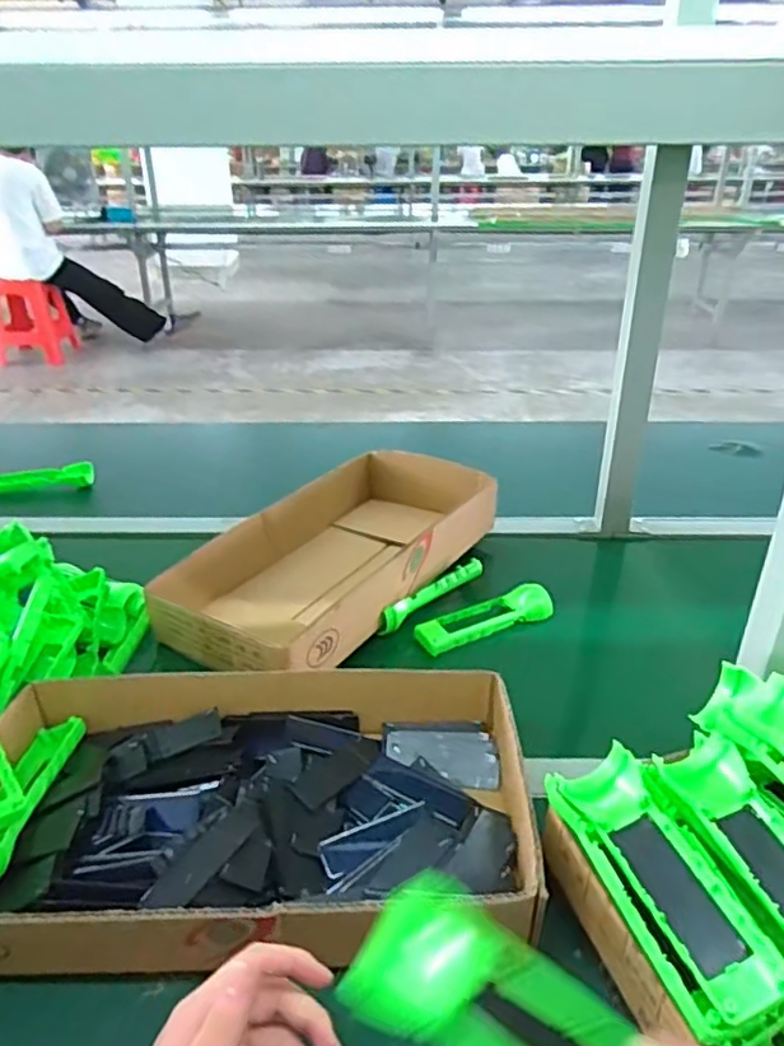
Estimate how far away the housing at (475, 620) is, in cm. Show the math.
Opposite edges: (415, 641), (550, 595)
Actual size ≈ 16.2 cm
Size in pixels = √((550 - 415)² + (641 - 595)²) = 143 px
Focal length ≈ 710 px
Depth = focal length · actual size / size in pixels = 710 · 16.2 / 143 = 80.4 cm
